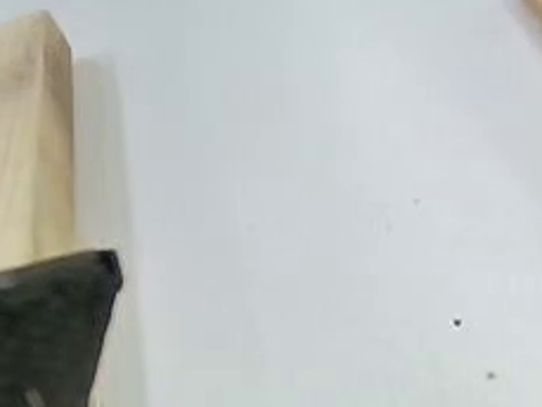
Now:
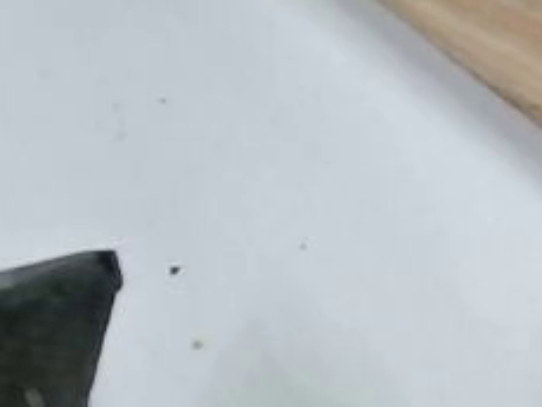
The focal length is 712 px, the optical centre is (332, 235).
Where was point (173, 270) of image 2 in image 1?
[456, 323]
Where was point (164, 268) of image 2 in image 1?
[448, 322]
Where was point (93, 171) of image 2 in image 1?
[368, 251]
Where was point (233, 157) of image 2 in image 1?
[480, 239]
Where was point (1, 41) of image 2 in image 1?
[271, 158]
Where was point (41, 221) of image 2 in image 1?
[336, 288]
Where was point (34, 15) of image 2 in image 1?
[292, 139]
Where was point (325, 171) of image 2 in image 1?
out of view
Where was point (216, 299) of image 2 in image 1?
[495, 344]
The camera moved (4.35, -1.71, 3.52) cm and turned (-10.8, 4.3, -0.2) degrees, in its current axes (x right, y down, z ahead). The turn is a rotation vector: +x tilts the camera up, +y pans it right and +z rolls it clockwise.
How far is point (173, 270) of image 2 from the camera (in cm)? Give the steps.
In image 1: (456, 323)
Lens distortion: small
With the camera's turn undone = (456, 323) rotated by (10.8, -4.3, 0.2) degrees = (401, 188)
Parallax in x = 401 − 173 = 228 px
Pixels from centre = 401 − 332 = 69 px
Depth = (focal length × move right − pixels from centre × move ahead) ÷ parallax = (712 × 4.35 − 69 × 3.52) ÷ 228 = (3097.2 − 242.88) ÷ 228 = 2854.32 ÷ 228 = 12.5 cm
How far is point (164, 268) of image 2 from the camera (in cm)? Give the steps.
In image 1: (448, 322)
Lens distortion: small
With the camera's turn undone = (448, 322) rotated by (10.8, -4.3, 0.2) degrees = (393, 187)
Parallax in x = 393 − 164 = 229 px
Pixels from centre = 393 − 332 = 61 px
Depth = (focal length × move right − pixels from centre × move ahead) ÷ parallax = (712 × 4.35 − 61 × 3.52) ÷ 229 = (3097.2 − 214.72) ÷ 229 = 2882.48 ÷ 229 = 12.6 cm
